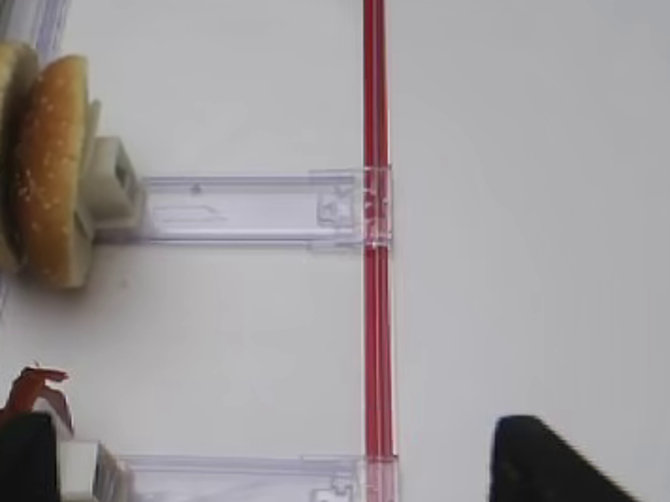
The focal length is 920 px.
| the surface at 157,121 distance to camera | 0.423 m. |
| the surface at 494,21 distance from lens | 0.449 m. |
| the surface at 439,230 depth value | 0.391 m. |
| farther item, the surface at 623,420 vs the surface at 561,484 | The surface at 623,420. |
| the surface at 179,412 vs the surface at 189,149 closest | The surface at 179,412. |
| distance between the surface at 623,420 and the surface at 179,412 | 0.166 m. |
| Distance (the surface at 157,121, the surface at 494,21) | 0.169 m. |
